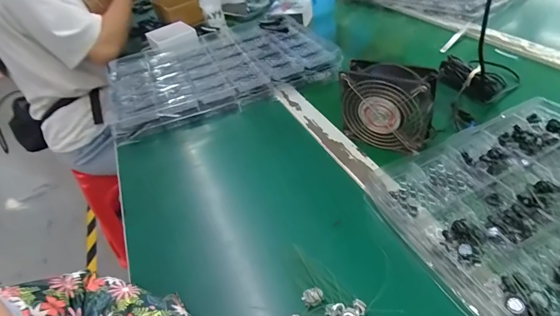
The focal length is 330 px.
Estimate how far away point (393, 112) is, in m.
0.436
